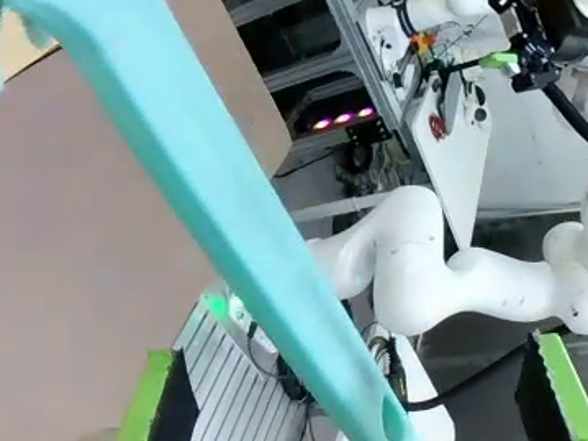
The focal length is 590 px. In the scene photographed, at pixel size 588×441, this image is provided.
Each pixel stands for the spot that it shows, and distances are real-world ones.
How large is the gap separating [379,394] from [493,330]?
351.8 centimetres

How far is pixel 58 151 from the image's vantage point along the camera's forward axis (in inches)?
25.57

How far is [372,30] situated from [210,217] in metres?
1.86

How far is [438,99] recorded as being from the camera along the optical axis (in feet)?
7.26

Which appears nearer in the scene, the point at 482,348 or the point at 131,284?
the point at 131,284

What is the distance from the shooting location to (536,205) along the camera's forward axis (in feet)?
12.97

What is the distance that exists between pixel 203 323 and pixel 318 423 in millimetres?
373

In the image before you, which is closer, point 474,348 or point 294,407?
point 294,407

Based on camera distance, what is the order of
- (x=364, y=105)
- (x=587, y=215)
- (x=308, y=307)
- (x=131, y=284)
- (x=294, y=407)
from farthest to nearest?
(x=364, y=105)
(x=294, y=407)
(x=587, y=215)
(x=131, y=284)
(x=308, y=307)

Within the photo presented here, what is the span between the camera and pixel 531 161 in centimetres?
373.7

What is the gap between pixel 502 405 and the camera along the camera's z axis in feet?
9.98

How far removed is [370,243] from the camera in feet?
3.15

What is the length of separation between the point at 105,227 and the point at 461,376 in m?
3.01

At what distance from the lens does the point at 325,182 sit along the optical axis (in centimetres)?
287.3

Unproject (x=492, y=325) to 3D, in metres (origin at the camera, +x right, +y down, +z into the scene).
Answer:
(1.194, 0.646, 3.436)

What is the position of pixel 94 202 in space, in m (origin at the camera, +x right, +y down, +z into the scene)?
(-0.241, -0.020, 0.689)

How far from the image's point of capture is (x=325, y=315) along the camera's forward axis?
0.14 meters

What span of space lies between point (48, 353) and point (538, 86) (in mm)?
593

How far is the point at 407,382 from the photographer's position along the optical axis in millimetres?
1394

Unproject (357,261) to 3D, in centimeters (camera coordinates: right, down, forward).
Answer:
(10.4, 6.7, 96.9)

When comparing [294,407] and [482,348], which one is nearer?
[294,407]

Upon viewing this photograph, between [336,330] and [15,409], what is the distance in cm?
53.2

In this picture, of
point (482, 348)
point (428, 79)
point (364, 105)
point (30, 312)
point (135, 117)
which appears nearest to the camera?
point (135, 117)
